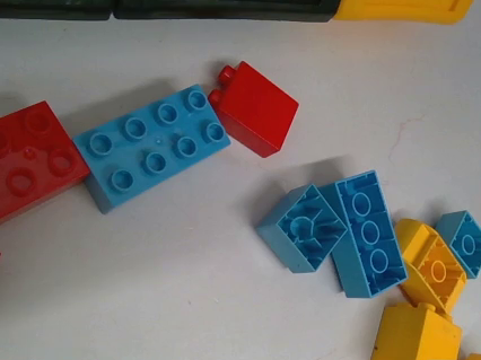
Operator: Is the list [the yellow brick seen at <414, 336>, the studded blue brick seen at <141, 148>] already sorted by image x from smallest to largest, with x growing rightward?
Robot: no
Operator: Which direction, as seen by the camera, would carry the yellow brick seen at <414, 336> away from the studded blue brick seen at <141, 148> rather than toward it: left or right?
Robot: right
